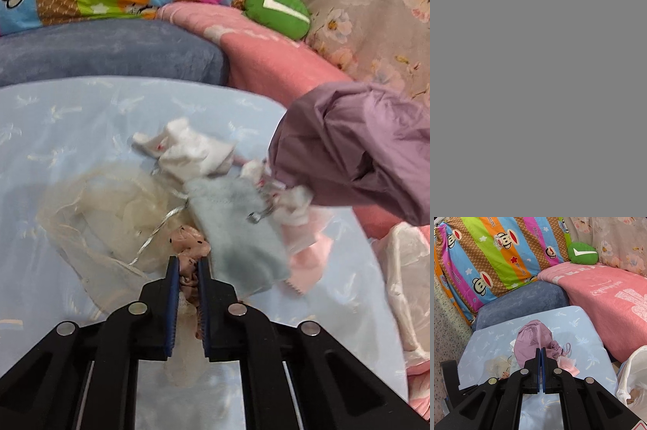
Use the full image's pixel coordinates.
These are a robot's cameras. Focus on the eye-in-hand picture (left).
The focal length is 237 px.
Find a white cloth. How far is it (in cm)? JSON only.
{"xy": [188, 148], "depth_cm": 18.9}
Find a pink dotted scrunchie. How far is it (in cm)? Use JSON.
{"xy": [188, 241], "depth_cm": 14.4}
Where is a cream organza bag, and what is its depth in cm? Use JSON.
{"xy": [108, 213], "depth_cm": 19.3}
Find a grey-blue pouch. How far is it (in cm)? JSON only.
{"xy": [239, 229], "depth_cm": 16.0}
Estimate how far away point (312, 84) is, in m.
0.456
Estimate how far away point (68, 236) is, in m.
0.177
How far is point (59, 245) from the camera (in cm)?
17.2
